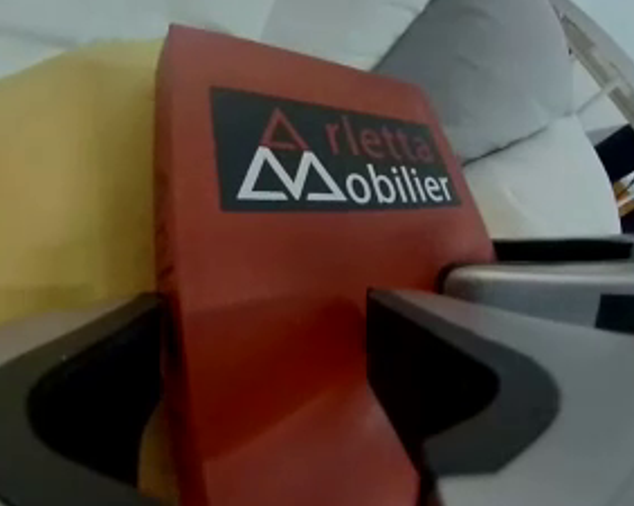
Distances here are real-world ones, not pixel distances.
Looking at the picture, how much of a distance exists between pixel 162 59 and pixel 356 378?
128 mm

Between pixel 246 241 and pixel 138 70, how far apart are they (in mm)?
136

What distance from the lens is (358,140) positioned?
128 millimetres

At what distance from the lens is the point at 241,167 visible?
10.4cm

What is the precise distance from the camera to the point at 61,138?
0.12 m

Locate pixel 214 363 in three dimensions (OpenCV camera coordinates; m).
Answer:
(-0.026, 0.030, 0.091)

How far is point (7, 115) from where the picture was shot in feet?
0.36

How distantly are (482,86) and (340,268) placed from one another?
0.30 m

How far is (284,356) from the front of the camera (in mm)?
103

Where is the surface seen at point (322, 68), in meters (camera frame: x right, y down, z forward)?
(0.004, -0.074, 0.125)

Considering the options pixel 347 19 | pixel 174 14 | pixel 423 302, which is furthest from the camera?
pixel 347 19

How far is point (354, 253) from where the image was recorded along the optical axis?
12.0 cm

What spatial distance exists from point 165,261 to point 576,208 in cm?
39.4

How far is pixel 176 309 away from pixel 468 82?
0.34 metres

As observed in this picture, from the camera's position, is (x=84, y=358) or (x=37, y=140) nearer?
(x=84, y=358)

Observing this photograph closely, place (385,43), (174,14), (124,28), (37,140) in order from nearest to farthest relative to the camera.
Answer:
(37,140) → (124,28) → (174,14) → (385,43)

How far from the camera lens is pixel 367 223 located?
12.5 cm

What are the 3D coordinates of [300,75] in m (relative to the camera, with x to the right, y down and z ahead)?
(-0.005, -0.068, 0.118)

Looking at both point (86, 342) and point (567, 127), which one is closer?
point (86, 342)

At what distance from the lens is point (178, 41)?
0.321 feet

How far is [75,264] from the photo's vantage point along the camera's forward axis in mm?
112

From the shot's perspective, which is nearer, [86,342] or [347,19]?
[86,342]

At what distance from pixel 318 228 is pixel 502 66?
0.32 meters
